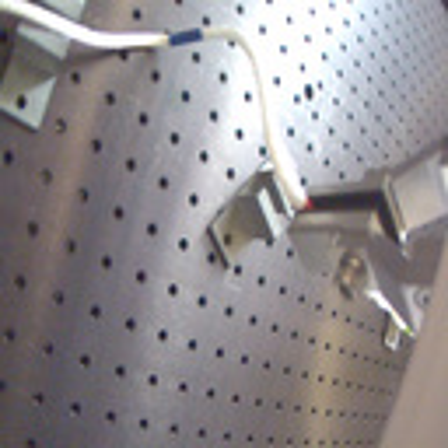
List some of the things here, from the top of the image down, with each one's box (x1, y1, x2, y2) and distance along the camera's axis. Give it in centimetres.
1. metal bracket: [0, 0, 88, 130], 18.5 cm
2. metal bracket: [210, 164, 294, 266], 25.6 cm

